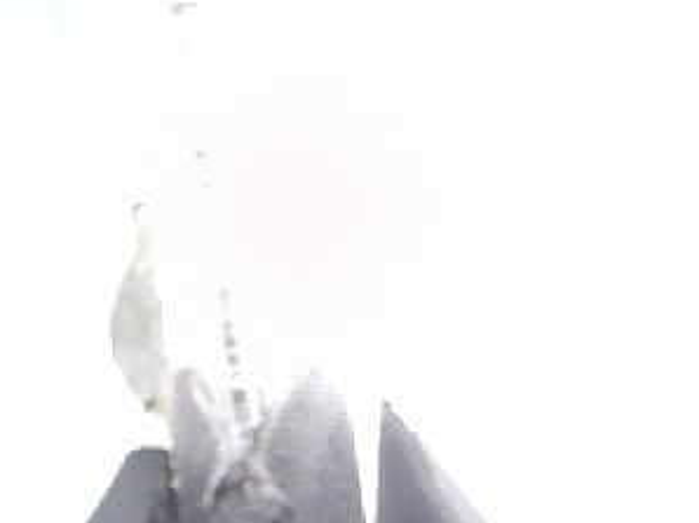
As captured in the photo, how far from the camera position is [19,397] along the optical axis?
3.034 feet

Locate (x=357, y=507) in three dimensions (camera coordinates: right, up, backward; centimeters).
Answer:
(0.1, -2.1, -9.8)

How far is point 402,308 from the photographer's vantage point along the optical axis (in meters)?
0.297

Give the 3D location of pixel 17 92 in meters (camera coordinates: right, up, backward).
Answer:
(-0.275, 0.140, -0.939)

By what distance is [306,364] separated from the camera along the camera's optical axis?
10.8cm

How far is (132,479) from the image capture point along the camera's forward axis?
0.101 meters

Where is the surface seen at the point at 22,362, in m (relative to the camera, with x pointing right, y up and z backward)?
(-0.266, -0.082, -0.928)

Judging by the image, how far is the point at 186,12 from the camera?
10.8 centimetres

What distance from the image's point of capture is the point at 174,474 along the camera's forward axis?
0.330 feet

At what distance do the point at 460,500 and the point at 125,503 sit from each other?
0.028 metres

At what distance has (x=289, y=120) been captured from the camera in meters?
0.116

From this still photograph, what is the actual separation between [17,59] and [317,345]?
2.774 feet

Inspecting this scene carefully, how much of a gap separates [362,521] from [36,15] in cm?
80.4

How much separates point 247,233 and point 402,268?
0.190 metres

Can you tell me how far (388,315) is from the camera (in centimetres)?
29.6

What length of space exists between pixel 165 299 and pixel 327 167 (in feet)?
0.078

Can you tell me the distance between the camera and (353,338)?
11.1 cm
